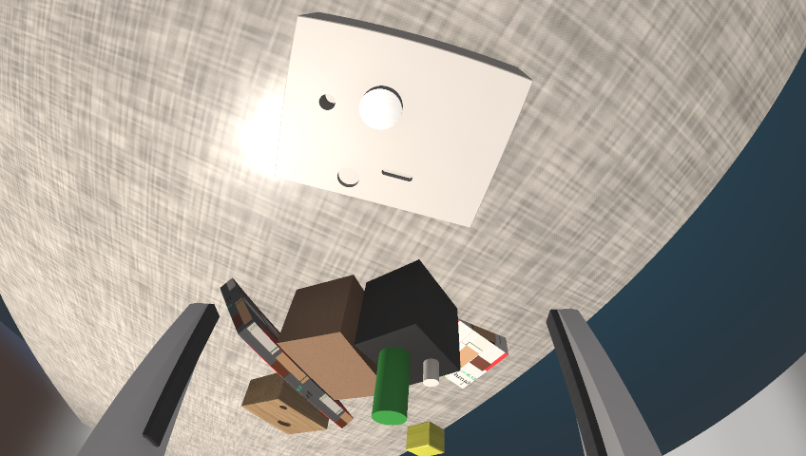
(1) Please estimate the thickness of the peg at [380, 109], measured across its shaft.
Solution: 2.2 centimeters
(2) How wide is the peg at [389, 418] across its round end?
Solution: 2.4 centimeters
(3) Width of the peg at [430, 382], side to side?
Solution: 1.2 centimeters
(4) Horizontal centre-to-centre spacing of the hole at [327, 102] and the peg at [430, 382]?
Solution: 19.8 centimeters
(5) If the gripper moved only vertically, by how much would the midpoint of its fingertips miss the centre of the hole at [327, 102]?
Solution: 4.7 centimeters
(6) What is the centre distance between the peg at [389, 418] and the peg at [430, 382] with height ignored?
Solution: 2.9 centimeters
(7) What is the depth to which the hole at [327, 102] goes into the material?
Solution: 1.4 centimeters
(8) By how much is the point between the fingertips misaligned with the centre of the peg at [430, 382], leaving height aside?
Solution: 16.8 centimeters
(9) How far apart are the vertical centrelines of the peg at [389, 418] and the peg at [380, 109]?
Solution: 17.7 centimeters
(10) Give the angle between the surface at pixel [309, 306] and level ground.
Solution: 90°
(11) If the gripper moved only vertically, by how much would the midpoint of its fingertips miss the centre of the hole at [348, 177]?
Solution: 4.2 centimeters
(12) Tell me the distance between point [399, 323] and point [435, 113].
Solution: 14.5 centimeters
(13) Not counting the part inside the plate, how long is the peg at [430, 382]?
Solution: 1.8 centimeters
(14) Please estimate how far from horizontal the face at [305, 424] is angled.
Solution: 1°
